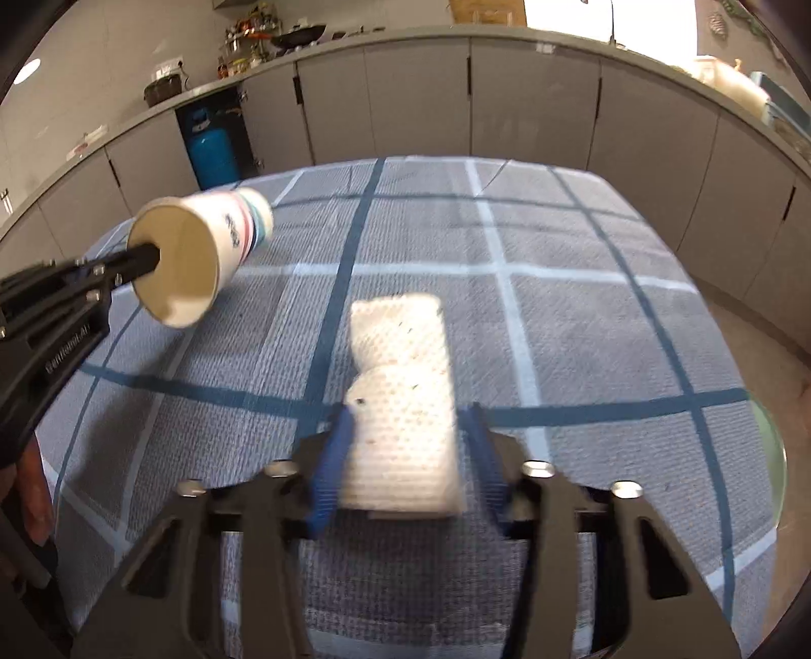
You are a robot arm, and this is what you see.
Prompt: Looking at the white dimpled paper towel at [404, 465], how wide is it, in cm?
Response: 4.4 cm

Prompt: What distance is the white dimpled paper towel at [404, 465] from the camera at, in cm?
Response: 10.3 cm

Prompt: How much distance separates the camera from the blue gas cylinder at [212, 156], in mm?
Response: 1300 mm

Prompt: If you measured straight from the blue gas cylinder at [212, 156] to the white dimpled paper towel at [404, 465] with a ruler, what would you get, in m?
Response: 1.917 m

